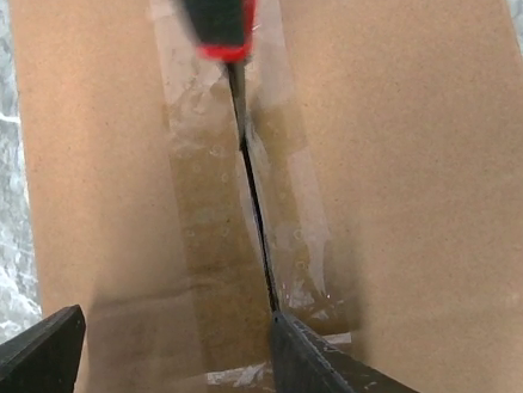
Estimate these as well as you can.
Prompt: How much farther forward along the gripper's axis is the red-and-black utility knife at (217, 4) than the fingertips? Give it in inches.
Response: Around 0.8 in.

Prompt: Does the red-and-black utility knife at (217, 4) lie left or right of the jaws?
Response: Right.

